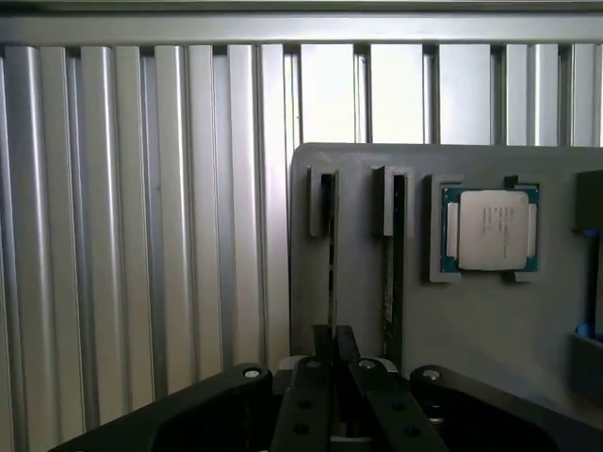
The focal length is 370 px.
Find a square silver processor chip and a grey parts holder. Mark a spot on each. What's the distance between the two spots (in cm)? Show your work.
Square silver processor chip: at (493, 216), depth ≈ 19.3 cm
Grey parts holder: at (493, 329), depth ≈ 21.0 cm
Offset across the image ≈ 6.4 cm
Depth offset = 21.0 - 19.3 = 1.7 cm
Straight-line distance = sqrt(offset across the image^2 + depth offset^2) = sqrt(6.4^2 + 1.7^2) = 6.6 cm
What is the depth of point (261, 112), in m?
0.21
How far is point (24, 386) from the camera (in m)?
0.21
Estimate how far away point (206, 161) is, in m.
0.21
